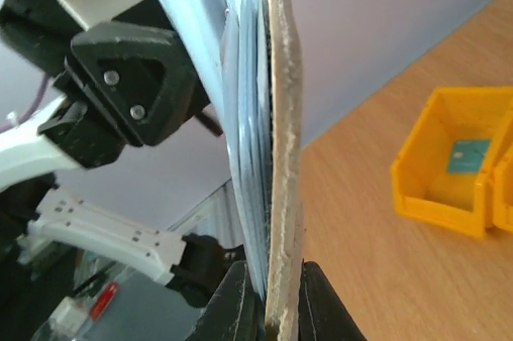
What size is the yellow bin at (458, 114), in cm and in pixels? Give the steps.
Real span ≈ 18.1 cm
Edge pixels: (433, 222), (477, 88)
Span in the image = √((477 - 433)² + (222 - 88)²) = 141 px
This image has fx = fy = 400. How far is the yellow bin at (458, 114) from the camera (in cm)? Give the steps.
Depth = focal length · real span / span in the image = 400 · 18.1 / 141 = 51.3 cm
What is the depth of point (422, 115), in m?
0.535
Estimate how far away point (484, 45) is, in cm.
65.5
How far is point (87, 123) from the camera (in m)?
0.318
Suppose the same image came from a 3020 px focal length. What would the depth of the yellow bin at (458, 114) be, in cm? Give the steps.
Depth = focal length · real span / span in the image = 3020 · 18.1 / 141 = 387.7 cm
